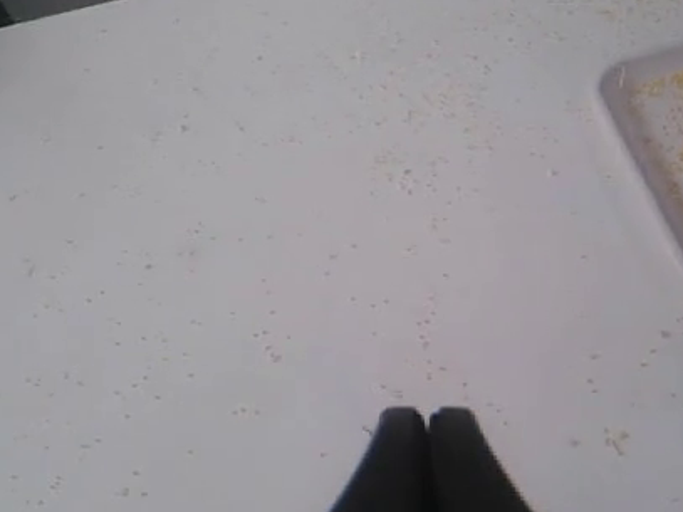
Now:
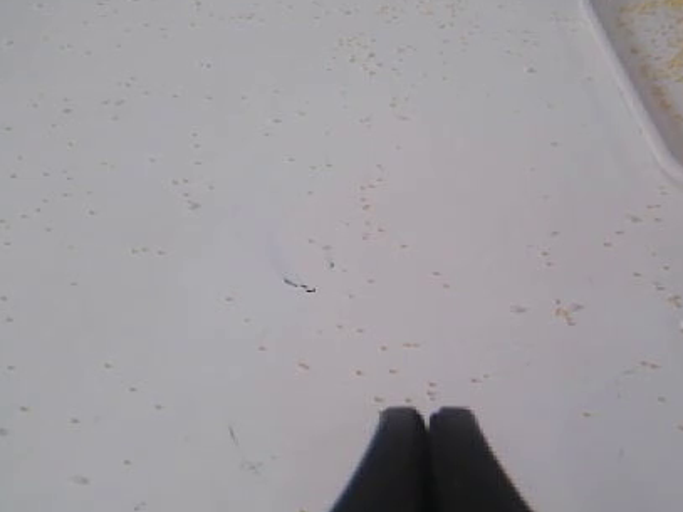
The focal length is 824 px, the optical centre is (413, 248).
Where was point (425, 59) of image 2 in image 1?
[456, 171]
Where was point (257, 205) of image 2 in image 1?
[331, 353]
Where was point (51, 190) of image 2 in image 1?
[151, 355]
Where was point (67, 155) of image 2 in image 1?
[158, 315]
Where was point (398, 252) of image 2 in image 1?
[461, 392]
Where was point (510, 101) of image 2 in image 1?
[540, 211]
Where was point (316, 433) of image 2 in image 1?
out of view
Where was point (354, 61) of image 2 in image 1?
[392, 180]
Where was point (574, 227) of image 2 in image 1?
[613, 349]
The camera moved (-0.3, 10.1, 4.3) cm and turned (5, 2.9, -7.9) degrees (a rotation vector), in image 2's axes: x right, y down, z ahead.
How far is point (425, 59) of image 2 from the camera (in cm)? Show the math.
Match in image 1: (456, 171)
Lens distortion: small
Without the rotation = (456, 171) rotated by (-5, -2.9, 7.9) degrees = (419, 247)
Shift in y = 247 − 59 = 188 px
Pixels from centre = 247 − 248 = -1 px
Depth = (focal length × move down − pixels from centre × move ahead) / shift = (824 × 10.1 − (-1) × 4.3) / 188 = (8322.4 − (-4.3)) / 188 = 8326.7 / 188 = 44.3 cm
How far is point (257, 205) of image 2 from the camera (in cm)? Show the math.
Match in image 1: (331, 353)
Lens distortion: small
Without the rotation = (331, 353) rotated by (-5, -2.9, 7.9) degrees = (268, 412)
Shift in y = 412 − 205 = 207 px
Pixels from centre = 412 − 248 = 164 px
Depth = (focal length × move down − pixels from centre × move ahead) / shift = (824 × 10.1 − 164 × 4.3) / 207 = (8322.4 − 705.2) / 207 = 7617.2 / 207 = 36.8 cm
